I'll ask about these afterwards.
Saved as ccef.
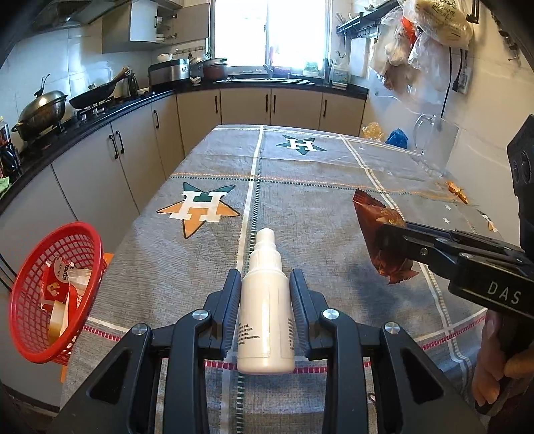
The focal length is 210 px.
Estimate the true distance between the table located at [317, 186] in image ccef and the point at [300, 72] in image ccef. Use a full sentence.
Going straight from the table located at [317, 186] in image ccef to the point at [300, 72] in image ccef covers 188.3 cm.

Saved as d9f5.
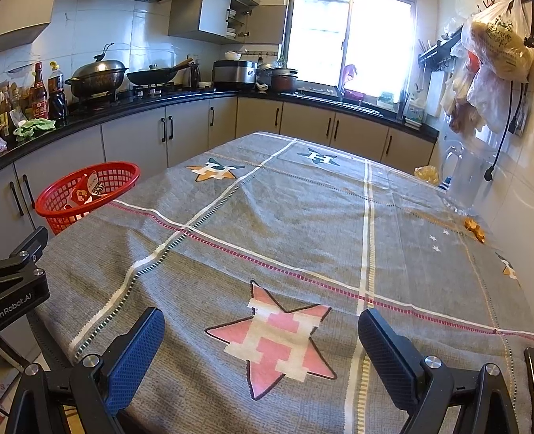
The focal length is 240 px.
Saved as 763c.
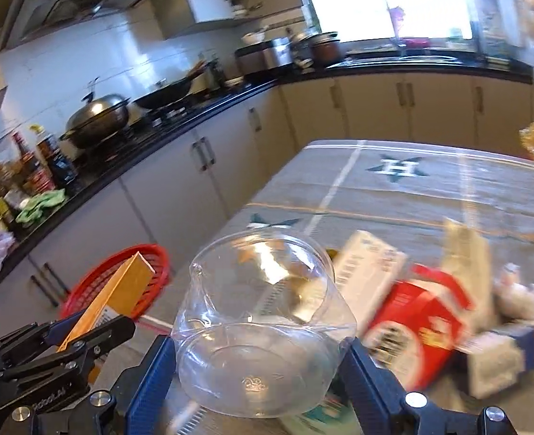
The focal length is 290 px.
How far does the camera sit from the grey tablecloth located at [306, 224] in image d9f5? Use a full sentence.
The picture puts the grey tablecloth located at [306, 224] in image d9f5 at a depth of 31.1 cm.

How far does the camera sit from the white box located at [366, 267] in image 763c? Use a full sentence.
The range from the camera to the white box located at [366, 267] in image 763c is 24.0 cm.

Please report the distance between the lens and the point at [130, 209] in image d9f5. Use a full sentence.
Looking through the camera, the point at [130, 209] in image d9f5 is about 28.7 cm away.

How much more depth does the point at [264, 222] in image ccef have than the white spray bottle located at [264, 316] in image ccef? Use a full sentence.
Measured from the camera, the point at [264, 222] in image ccef sits behind the white spray bottle located at [264, 316] in image ccef by 13.2 cm.

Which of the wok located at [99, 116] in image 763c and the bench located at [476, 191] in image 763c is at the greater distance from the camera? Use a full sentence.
Of the wok located at [99, 116] in image 763c and the bench located at [476, 191] in image 763c, the more distant from the viewpoint is the wok.

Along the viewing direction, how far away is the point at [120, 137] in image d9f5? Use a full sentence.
The camera is separated from the point at [120, 137] in image d9f5 by 86.0 cm.

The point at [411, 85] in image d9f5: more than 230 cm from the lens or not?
no

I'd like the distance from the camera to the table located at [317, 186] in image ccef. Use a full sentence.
The camera is separated from the table located at [317, 186] in image ccef by 28.9 cm.

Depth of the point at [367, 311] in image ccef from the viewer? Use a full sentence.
The point at [367, 311] in image ccef is at a depth of 14.8 cm.

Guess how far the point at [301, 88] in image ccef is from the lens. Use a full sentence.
From the lens, the point at [301, 88] in image ccef is about 121.1 cm away.

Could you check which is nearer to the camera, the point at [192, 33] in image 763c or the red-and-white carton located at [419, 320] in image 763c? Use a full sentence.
Of the point at [192, 33] in image 763c and the red-and-white carton located at [419, 320] in image 763c, the lower depth value goes to the red-and-white carton located at [419, 320] in image 763c.

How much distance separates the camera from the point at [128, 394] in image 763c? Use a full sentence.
The point at [128, 394] in image 763c lies at roughly 7.1 cm from the camera.

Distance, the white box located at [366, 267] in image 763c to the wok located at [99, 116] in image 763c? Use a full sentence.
The segment joining the white box located at [366, 267] in image 763c and the wok located at [99, 116] in image 763c has a length of 113.4 cm.

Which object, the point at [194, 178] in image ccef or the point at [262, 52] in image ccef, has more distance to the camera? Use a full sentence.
Between the point at [194, 178] in image ccef and the point at [262, 52] in image ccef, the more distant from the lens is the point at [262, 52] in image ccef.

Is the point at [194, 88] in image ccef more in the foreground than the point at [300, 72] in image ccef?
yes

